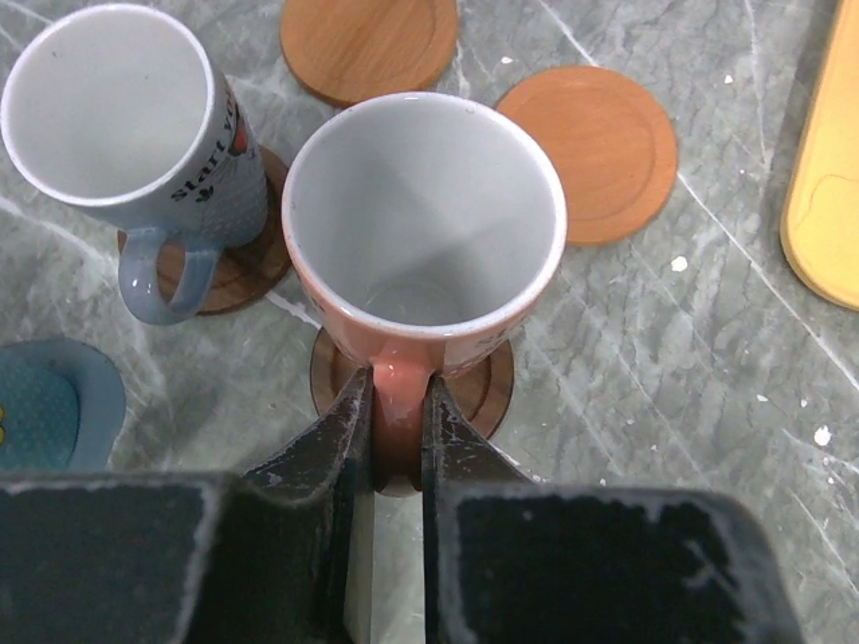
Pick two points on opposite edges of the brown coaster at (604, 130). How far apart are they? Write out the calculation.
Real size ~ 8.6 cm
Opposite edges: (559, 69), (642, 226)
Apparent size = sqrt((642 - 559)**2 + (226 - 69)**2) = 178 px
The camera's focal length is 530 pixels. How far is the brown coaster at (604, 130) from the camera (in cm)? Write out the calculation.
Depth = focal length * real size / apparent size = 530 * 8.6 / 178 = 25.6 cm
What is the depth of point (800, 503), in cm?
22.0
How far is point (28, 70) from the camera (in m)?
0.167
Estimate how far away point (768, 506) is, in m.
0.221
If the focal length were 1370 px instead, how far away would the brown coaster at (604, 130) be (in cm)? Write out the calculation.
Depth = focal length * real size / apparent size = 1370 * 8.6 / 178 = 66.2 cm
